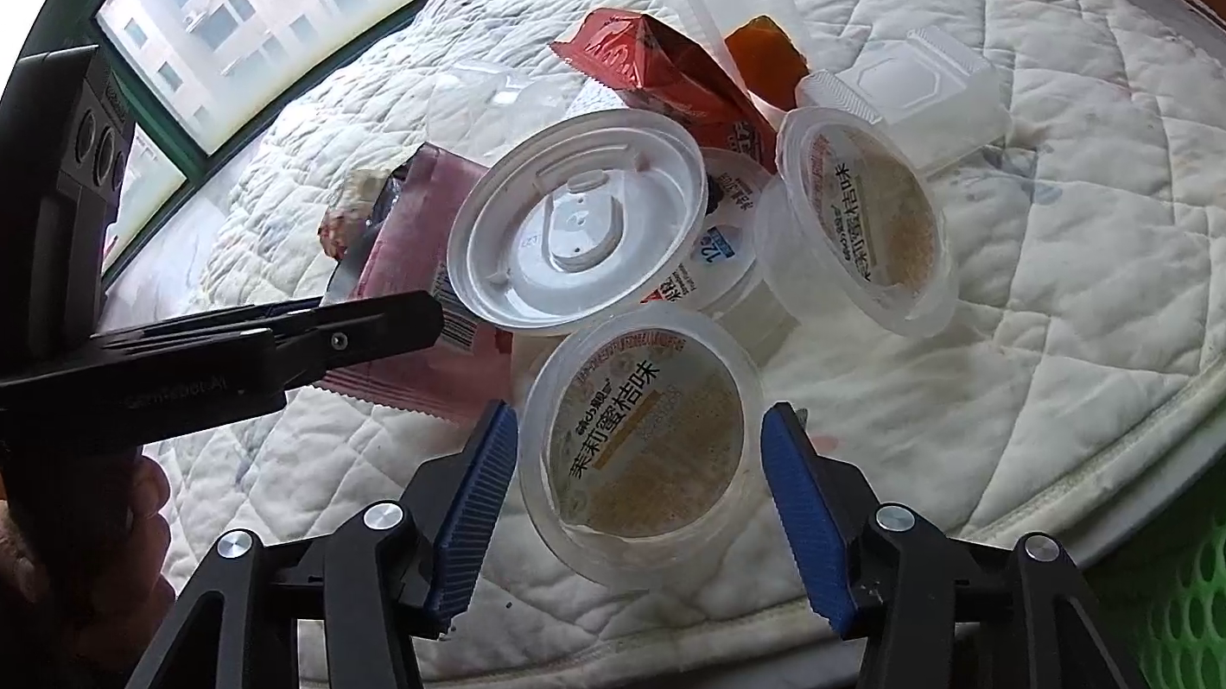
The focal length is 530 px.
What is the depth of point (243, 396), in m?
0.091
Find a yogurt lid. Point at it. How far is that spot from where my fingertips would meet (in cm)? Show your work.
Where the fingertips would meet: at (643, 424), depth ≈ 12.9 cm
Yogurt lid: at (583, 213), depth ≈ 18.3 cm
Forward = object depth − fingertip depth = 18.3 − 12.9 = 5.4 cm
Right of the fingertips ≈ -2.0 cm
Down from the fingertips ≈ -5.9 cm
Distance = √(forward² + right² + down²) = √(5.4² + (-2.0)² + (-5.9)²) = 8.2 cm
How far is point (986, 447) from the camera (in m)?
0.115
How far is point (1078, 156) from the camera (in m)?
0.151
